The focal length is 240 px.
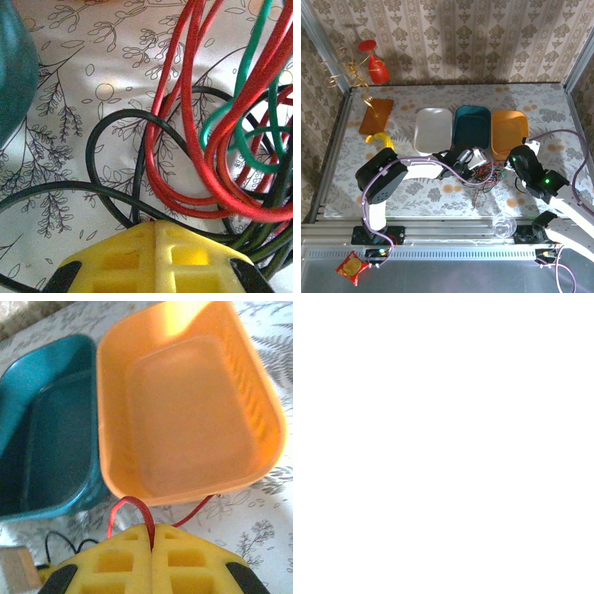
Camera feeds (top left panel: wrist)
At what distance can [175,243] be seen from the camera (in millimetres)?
73

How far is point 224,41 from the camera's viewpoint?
12.0 cm

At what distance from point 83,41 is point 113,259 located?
0.102 m

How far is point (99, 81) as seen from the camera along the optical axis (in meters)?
0.115

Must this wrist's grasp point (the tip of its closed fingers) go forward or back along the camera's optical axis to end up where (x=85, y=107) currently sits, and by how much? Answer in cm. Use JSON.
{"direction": "forward", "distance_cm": 1.9}

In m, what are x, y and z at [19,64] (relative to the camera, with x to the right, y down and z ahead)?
(-0.047, -0.030, 0.087)

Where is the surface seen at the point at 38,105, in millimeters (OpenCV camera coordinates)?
(-51, -19, 113)

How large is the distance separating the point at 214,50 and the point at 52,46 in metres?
0.081

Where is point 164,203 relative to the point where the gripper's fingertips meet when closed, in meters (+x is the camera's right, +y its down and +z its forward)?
(0.004, -0.010, 0.008)

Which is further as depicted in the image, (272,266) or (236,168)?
(236,168)

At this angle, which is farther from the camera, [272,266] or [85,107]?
[85,107]

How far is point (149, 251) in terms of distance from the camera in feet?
0.224

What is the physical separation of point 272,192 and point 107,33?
10.4 centimetres

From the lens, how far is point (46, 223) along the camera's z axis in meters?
0.102

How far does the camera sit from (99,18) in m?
0.122

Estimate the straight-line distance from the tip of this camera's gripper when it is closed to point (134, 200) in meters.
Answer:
0.015

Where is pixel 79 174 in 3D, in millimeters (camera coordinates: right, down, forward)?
(-30, 12, 106)

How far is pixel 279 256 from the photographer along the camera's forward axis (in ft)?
0.266

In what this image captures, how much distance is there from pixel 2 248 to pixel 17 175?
0.100 ft

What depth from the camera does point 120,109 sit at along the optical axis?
0.368 feet

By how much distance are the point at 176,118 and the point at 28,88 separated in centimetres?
6.6

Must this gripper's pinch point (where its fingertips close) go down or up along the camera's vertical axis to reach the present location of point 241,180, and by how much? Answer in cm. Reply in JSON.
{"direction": "up", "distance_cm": 2.0}

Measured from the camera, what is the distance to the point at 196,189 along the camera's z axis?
10.5 cm

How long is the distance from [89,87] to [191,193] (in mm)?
69
